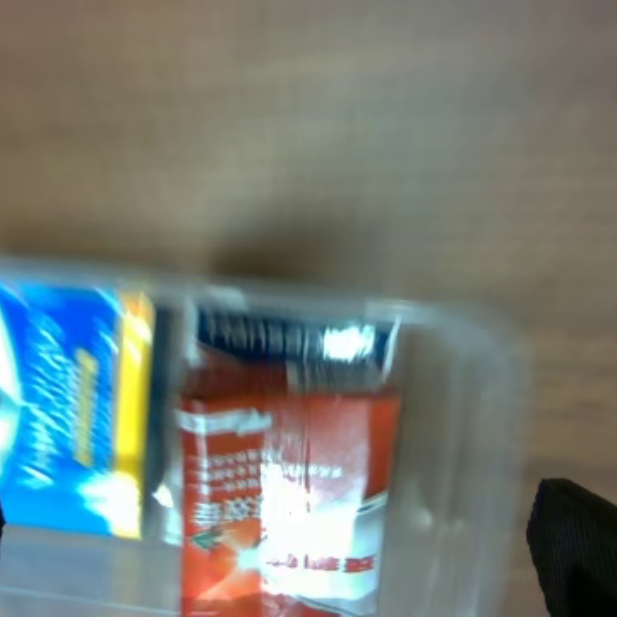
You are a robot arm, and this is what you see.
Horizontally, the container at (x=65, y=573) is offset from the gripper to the left.
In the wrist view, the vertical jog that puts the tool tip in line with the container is 17.1 cm down.
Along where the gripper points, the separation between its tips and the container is 12.9 cm.
